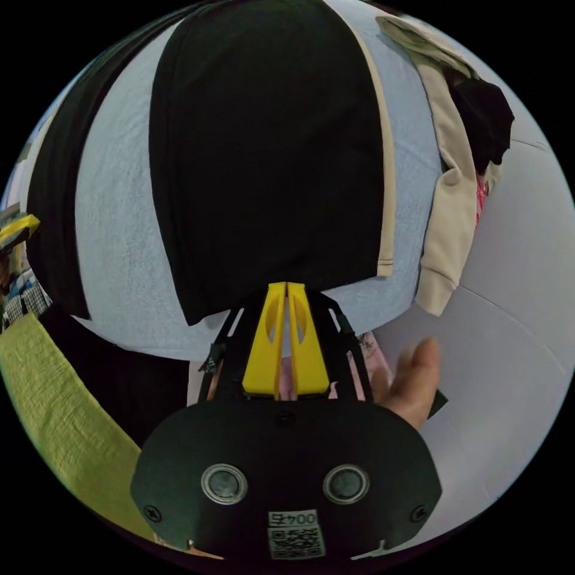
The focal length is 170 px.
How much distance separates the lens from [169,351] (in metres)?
0.236

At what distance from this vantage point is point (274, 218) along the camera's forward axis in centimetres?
18.9

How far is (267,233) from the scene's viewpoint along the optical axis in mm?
195

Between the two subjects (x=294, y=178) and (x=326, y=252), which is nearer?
(x=294, y=178)

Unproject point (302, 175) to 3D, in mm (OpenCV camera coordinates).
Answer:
(16, -141, 172)

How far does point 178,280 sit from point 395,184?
0.333 meters

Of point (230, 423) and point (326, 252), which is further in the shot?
point (326, 252)

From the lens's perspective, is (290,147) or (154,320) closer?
(290,147)

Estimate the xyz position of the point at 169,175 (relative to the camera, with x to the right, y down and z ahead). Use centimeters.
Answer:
(-13.7, -13.4, 13.3)

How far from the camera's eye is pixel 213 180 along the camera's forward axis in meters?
0.153

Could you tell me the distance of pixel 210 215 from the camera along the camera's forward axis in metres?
0.169

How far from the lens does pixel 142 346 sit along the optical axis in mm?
221

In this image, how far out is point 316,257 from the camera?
0.223 meters

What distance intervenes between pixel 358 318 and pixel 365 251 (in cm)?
13.0

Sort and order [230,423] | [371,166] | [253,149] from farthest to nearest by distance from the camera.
[371,166] > [253,149] > [230,423]

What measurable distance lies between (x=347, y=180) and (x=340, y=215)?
0.050 meters

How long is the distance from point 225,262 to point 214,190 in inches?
3.43

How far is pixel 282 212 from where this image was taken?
188 mm

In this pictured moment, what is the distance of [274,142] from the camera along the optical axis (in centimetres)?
14.8

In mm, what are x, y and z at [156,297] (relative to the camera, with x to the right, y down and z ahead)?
(-185, 8, 192)

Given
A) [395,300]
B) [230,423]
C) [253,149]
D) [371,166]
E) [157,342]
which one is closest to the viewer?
[230,423]

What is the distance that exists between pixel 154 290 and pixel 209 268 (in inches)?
3.57

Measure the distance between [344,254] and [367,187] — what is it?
104mm
